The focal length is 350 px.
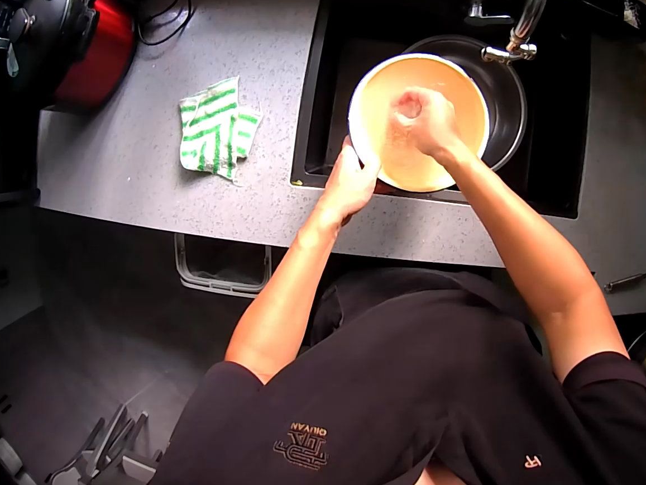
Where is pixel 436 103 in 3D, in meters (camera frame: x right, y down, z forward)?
(0.148, -0.190, 0.422)

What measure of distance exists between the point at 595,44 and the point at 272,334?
84.6cm

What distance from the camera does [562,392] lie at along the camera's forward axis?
0.683ft

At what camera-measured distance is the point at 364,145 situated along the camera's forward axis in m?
0.486

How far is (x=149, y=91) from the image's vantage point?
2.087 ft

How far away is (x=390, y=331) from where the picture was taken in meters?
0.364

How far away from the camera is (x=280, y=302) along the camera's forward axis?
1.425 feet

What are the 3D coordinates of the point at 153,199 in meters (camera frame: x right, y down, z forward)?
(-0.376, -0.083, 0.682)

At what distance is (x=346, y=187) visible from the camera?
18.14 inches

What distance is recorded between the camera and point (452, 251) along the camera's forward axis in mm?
636

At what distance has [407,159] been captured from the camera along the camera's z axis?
1.673 feet

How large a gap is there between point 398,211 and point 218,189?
35.7 cm

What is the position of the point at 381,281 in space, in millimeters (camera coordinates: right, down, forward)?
(97, 65, 569)

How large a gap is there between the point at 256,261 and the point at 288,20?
1.970 ft

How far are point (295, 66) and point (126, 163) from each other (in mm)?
436

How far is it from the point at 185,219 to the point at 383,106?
0.460 metres

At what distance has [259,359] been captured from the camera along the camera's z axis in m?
0.414

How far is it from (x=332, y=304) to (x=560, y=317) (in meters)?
0.330
